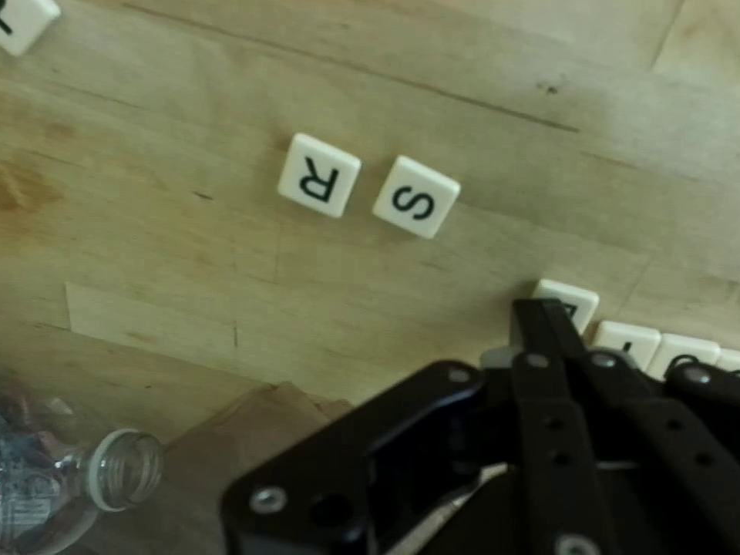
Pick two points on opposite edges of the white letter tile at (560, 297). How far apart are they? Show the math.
True size: about 2.1 cm
Endpoints: (535, 283), (593, 315)
Apparent size = sqrt((593 - 535)^2 + (315 - 283)^2) = 66 px
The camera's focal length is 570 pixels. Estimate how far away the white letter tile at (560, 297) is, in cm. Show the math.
Distance = focal length * true size / apparent size = 570 * 2.1 / 66 = 18.1 cm
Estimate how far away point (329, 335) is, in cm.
19.2
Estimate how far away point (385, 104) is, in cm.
14.3
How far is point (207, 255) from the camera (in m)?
0.177
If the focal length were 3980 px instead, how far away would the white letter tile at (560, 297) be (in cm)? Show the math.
Distance = focal length * true size / apparent size = 3980 * 2.1 / 66 = 126.6 cm
